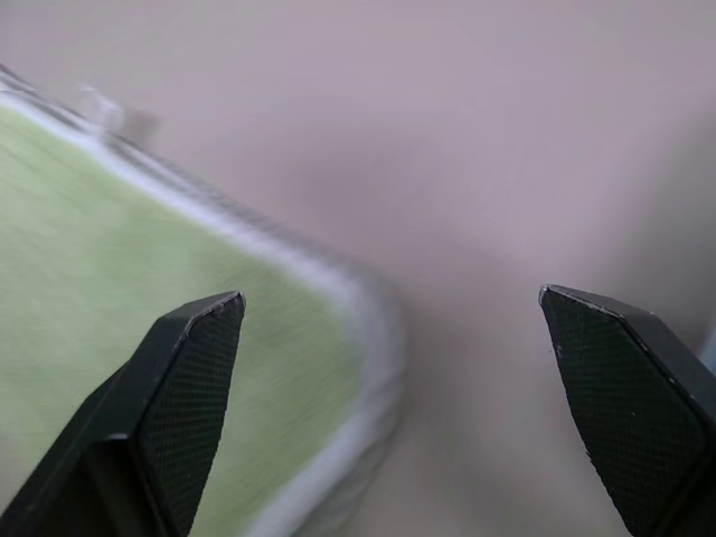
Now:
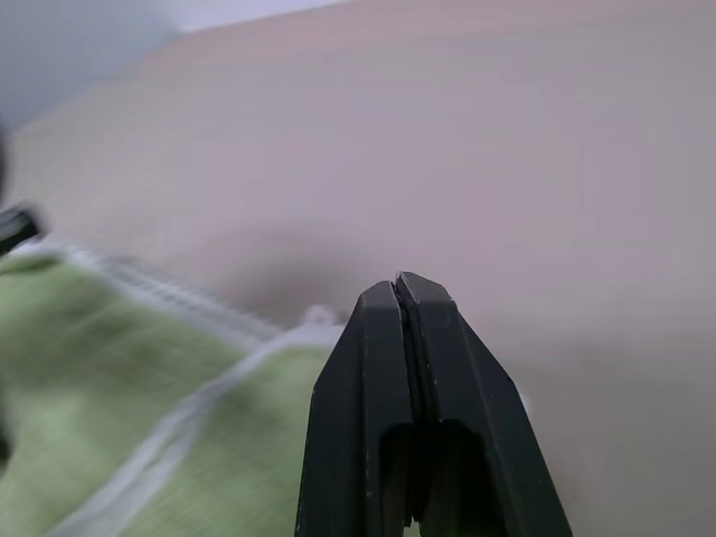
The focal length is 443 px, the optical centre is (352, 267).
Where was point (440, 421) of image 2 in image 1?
on the gripper
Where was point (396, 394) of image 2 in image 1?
on the gripper
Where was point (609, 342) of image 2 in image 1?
[373, 244]
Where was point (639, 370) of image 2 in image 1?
[382, 271]
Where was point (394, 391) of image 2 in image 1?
on the gripper
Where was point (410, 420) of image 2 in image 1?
on the gripper
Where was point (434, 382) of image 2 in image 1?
on the gripper
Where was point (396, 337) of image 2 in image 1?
on the gripper
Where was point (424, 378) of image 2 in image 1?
on the gripper
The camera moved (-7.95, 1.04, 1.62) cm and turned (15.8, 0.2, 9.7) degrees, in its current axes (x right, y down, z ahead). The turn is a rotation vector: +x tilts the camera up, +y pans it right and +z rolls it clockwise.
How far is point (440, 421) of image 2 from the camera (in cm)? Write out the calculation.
In image 1: it moves with the camera, so can't triangulate
Depth ≈ 5.9 cm
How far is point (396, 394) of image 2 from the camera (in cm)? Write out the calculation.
In image 1: it moves with the camera, so can't triangulate
Depth ≈ 6.1 cm
